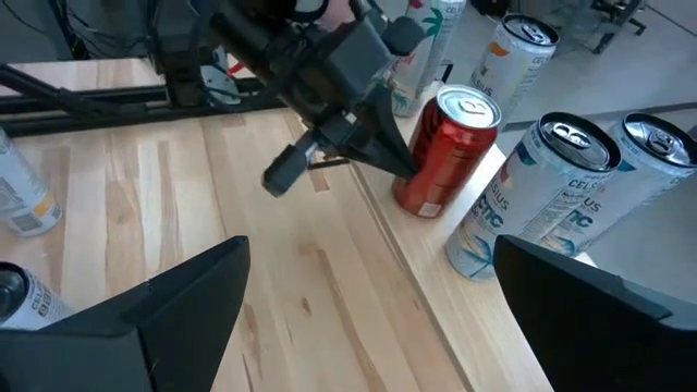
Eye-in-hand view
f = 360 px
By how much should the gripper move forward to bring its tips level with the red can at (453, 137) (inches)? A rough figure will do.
7 inches
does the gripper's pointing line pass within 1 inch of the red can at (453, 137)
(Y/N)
N
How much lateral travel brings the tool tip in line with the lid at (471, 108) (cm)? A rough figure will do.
right by 9 centimeters
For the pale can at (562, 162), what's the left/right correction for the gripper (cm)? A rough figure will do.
right by 12 centimeters
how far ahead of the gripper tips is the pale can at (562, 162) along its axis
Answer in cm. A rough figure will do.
11 centimeters
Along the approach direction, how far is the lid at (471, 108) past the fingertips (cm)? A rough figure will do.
19 centimeters
